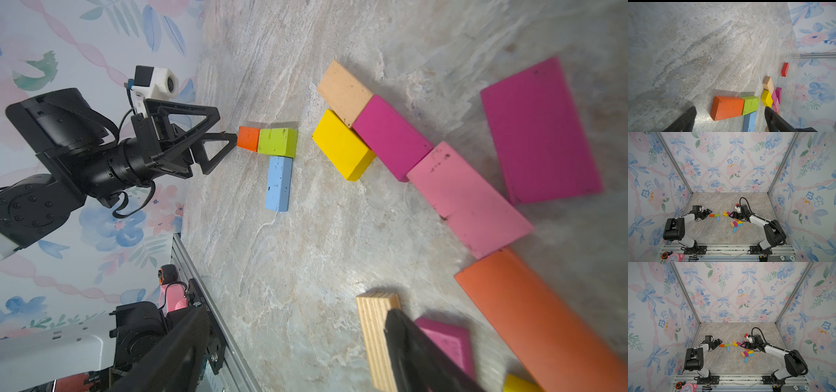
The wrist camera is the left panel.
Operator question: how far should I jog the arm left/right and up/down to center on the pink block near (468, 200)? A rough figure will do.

Right 9 cm and up 3 cm.

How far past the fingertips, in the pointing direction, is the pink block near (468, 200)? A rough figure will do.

Roughly 5 cm.

